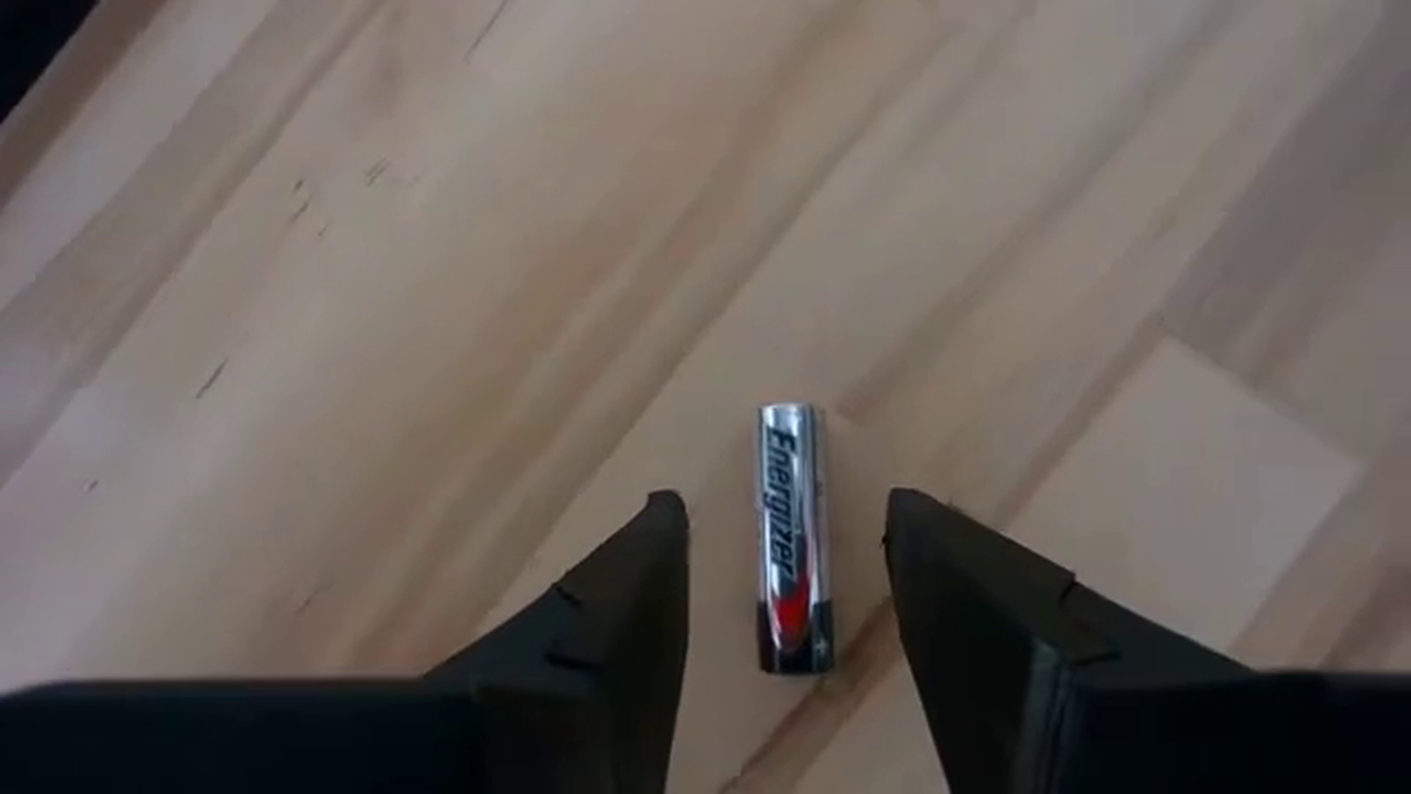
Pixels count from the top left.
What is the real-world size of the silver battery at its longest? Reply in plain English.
Probably 50 millimeters.

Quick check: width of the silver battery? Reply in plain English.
I'd estimate 12 millimeters.

